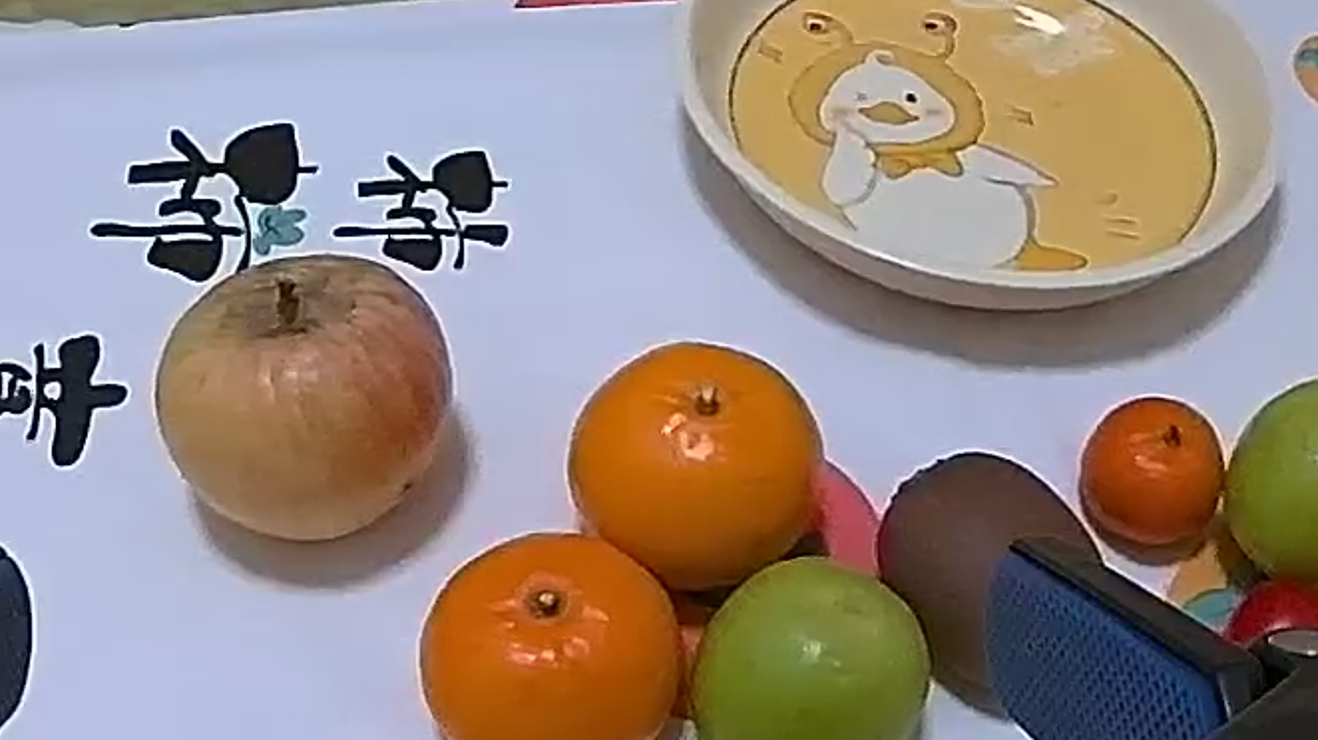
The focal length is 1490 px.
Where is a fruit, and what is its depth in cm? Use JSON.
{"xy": [301, 386], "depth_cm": 34.2}
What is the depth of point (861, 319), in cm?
42.1
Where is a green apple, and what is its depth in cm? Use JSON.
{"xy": [809, 675], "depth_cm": 30.1}
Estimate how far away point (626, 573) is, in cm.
32.5
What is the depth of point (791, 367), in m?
0.41
